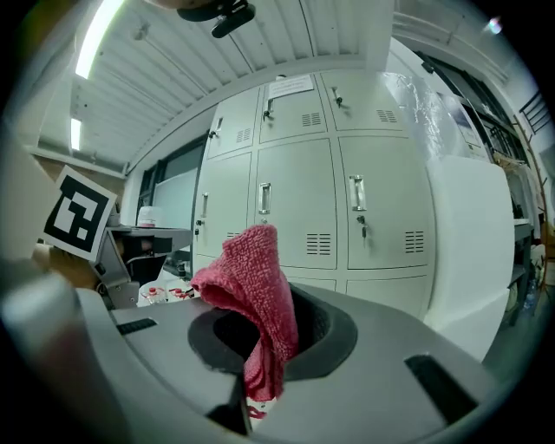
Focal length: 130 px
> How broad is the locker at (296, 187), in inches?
Around 9.9 inches across.
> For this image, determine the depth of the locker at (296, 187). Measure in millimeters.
405 millimeters, roughly.
